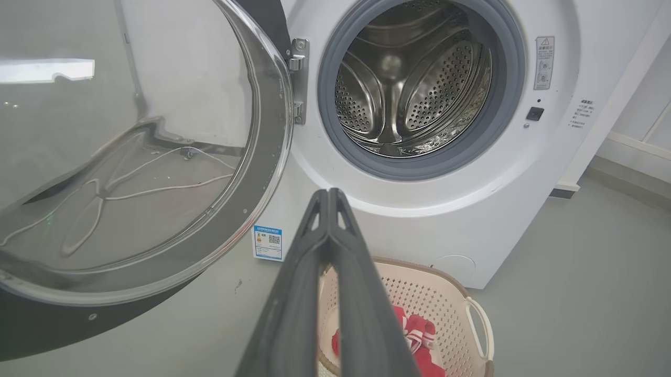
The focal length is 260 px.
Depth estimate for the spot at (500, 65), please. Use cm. Approx. 41.4 cm
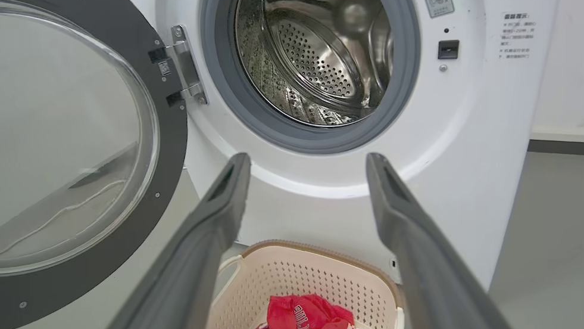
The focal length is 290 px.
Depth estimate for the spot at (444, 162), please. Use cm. Approx. 40.4 cm
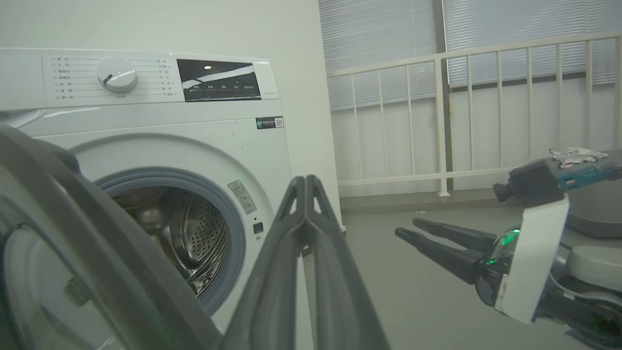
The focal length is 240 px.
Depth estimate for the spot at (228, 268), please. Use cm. Approx. 52.3 cm
